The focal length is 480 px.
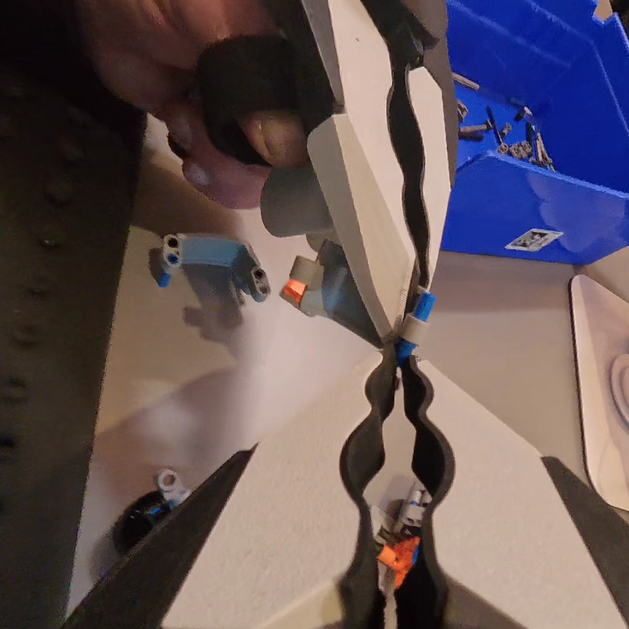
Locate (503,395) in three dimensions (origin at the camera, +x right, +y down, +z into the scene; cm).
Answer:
(13.8, 5.9, 33.0)

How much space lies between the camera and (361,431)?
9.8 cm

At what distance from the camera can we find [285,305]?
28.4 centimetres

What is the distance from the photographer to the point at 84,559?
7.37 inches

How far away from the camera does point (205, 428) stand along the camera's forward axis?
0.231m

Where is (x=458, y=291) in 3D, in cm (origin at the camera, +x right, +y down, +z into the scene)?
(10.9, -1.6, 35.8)

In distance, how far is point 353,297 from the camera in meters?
0.161

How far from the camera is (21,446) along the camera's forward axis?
0.600 ft

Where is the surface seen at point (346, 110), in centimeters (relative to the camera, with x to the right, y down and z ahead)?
(1.1, -5.3, 14.5)

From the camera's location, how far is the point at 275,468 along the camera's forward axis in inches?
3.52

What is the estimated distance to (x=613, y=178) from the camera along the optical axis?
0.450 m

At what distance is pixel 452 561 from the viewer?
0.211 feet

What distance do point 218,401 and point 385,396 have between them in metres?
0.138
